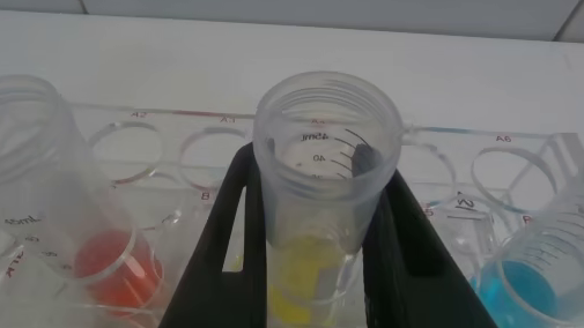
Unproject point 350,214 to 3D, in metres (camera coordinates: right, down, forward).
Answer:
(0.015, 0.013, 0.098)

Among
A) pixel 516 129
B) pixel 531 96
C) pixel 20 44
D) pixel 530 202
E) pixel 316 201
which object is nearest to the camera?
pixel 316 201

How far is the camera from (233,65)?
0.289 meters

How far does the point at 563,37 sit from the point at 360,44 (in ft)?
0.554

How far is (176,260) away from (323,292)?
3.47 inches

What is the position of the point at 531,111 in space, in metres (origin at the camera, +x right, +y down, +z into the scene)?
(0.167, -0.037, 0.266)

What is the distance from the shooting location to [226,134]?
245 mm

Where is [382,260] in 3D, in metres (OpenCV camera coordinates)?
(0.022, 0.024, 0.092)

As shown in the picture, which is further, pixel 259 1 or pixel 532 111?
pixel 259 1

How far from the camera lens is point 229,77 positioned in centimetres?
27.9

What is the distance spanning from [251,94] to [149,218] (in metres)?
0.116

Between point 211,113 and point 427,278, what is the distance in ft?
0.671

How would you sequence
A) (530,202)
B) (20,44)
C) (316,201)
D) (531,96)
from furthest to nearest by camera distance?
(20,44), (531,96), (530,202), (316,201)

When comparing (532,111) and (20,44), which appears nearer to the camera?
(532,111)

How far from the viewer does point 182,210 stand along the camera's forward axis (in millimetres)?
203

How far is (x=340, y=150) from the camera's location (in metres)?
0.123

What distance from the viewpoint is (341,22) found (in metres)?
0.317

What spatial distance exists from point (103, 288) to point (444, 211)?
174mm

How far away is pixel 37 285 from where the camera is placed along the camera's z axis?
17.8 centimetres

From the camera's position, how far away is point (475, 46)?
311 mm

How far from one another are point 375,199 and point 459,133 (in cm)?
17.9

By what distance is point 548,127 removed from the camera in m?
0.257

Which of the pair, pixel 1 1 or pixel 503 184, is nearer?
pixel 503 184
